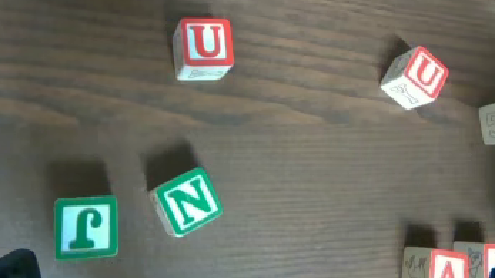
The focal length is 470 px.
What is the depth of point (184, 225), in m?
0.249
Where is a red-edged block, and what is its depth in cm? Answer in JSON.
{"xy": [450, 264], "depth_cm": 30.0}
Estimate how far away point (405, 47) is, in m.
0.364
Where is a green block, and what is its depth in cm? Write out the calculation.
Location: (187, 200)
Edges: (160, 216), (214, 190)
Span in pixels = sqrt((214 - 160)^2 + (216 - 190)^2) = 60 px
Actual span: about 3.2 cm
Distance = focal length * actual span / span in pixels = 470 * 3.2 / 60 = 25.1 cm
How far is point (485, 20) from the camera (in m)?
0.399
